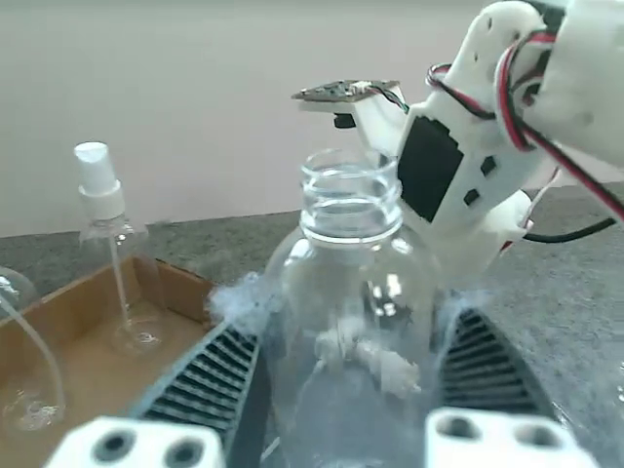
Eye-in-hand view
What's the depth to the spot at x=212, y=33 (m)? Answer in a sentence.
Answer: The distance between the lens and the spot at x=212, y=33 is 0.371 m.
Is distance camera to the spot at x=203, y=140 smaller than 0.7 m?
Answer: yes
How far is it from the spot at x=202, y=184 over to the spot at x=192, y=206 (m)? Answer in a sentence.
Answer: In the real scene, the spot at x=202, y=184 and the spot at x=192, y=206 are separated by 0.027 m, point to point.
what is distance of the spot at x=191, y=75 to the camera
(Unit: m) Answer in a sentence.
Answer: The photo places the spot at x=191, y=75 at a depth of 0.386 m.
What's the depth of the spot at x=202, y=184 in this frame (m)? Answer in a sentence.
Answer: The photo places the spot at x=202, y=184 at a depth of 0.448 m.
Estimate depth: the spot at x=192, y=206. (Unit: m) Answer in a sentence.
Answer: From the lens, the spot at x=192, y=206 is about 0.460 m away.
